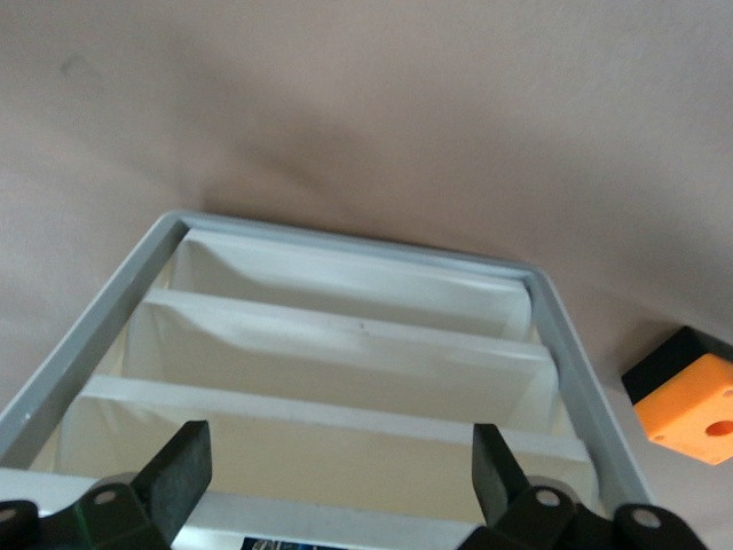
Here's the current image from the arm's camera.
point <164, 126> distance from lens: 0.296 m
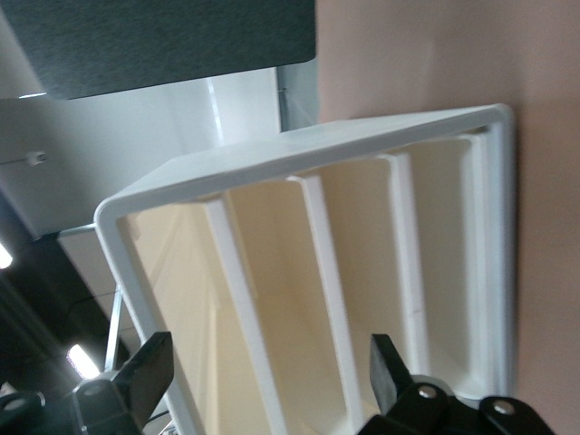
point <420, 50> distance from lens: 0.349 m
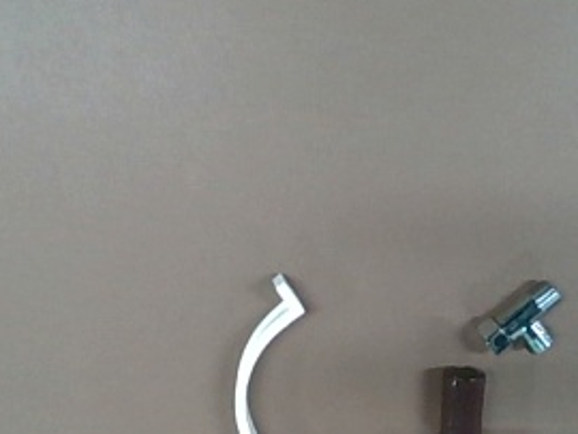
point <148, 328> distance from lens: 0.576 m
